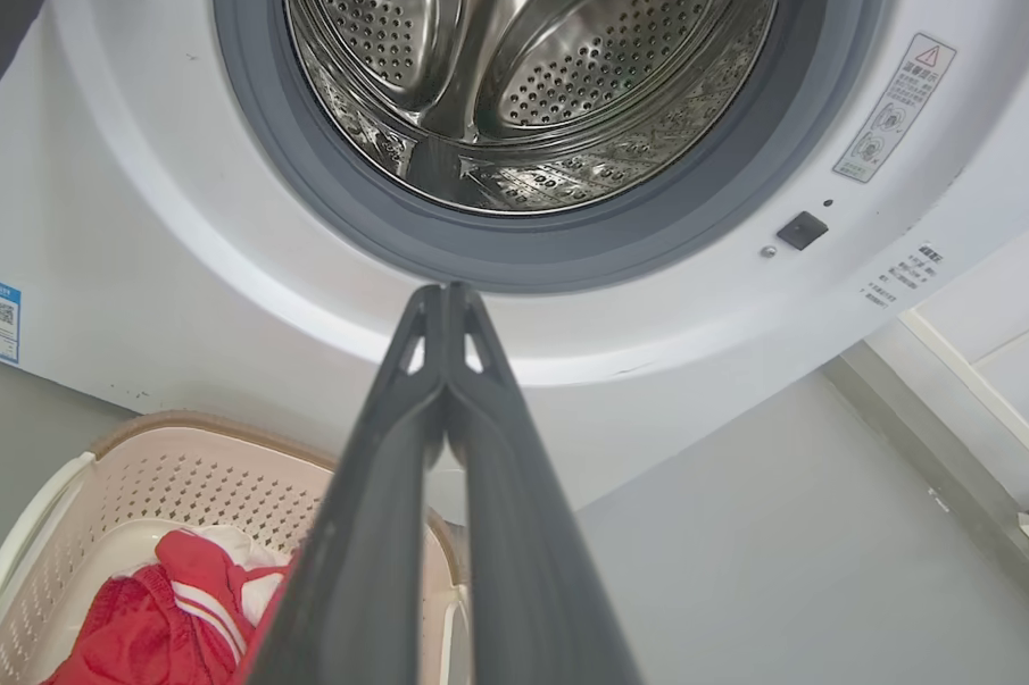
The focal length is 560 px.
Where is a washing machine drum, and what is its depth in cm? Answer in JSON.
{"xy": [522, 42], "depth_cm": 67.4}
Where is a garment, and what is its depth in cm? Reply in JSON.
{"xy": [168, 636], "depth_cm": 37.5}
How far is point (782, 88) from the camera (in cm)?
31.2
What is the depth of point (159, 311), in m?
0.42
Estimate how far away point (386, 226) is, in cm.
37.9
